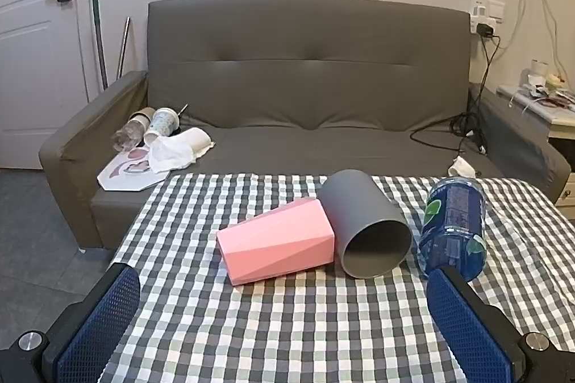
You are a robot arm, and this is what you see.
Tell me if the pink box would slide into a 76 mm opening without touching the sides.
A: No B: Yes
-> B
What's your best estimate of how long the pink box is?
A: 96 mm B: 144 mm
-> A
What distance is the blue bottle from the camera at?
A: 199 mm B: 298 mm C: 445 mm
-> B
